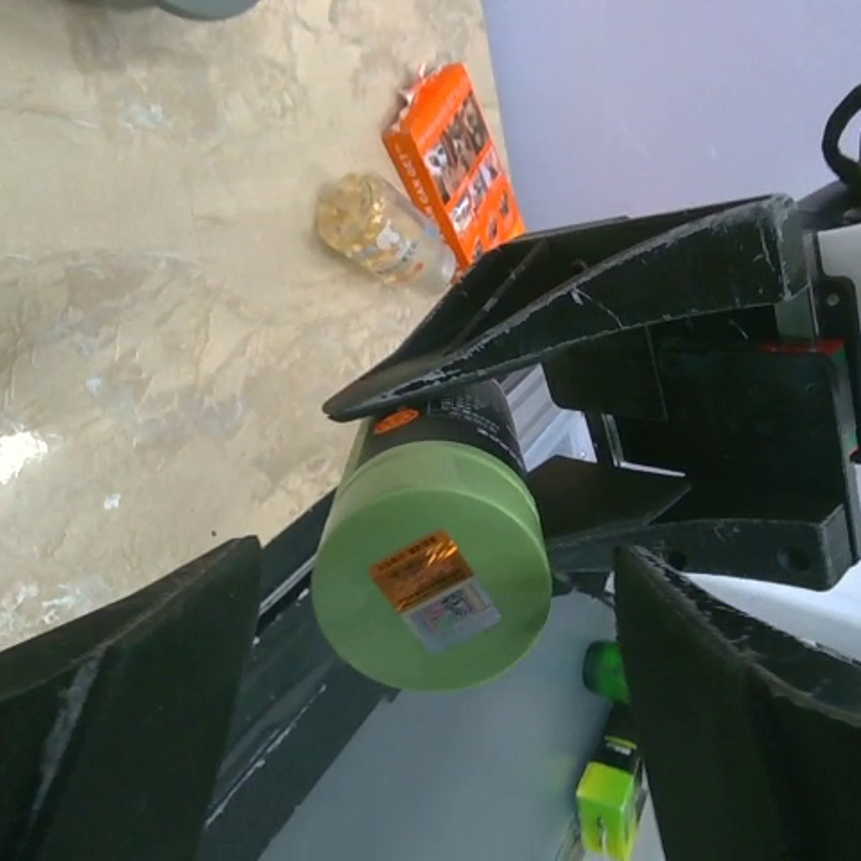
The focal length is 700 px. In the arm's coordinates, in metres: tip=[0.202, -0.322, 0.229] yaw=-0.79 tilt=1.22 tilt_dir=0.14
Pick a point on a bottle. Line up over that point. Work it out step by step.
Bottle: at (366, 219)
Where the gripper would land: (433, 551)
Offset right in the picture ≈ 0.193 m (measured parallel to the ground, though from here the point appears left of the landing spot)
Offset up in the picture ≈ 0.151 m
Picture right, in the arm's axes = (cos(yaw), sin(yaw)) = (cos(-0.79), sin(-0.79)) = (0.704, -0.710)
Picture up, in the arm's axes = (-sin(yaw), cos(yaw)) = (0.710, 0.704)
Move = offset right · picture right + offset up · picture up = 0.193 · (0.704, -0.710) + 0.151 · (0.710, 0.704) = (0.243, -0.031) m
Goal = tip + move = (0.202, -0.322) + (0.243, -0.031) = (0.445, -0.353) m
Length of the move = √(0.243² + (-0.031)²) = 0.245 m
Lined up already (within 0.02 m)? 0.245 ≥ 0.02, so no
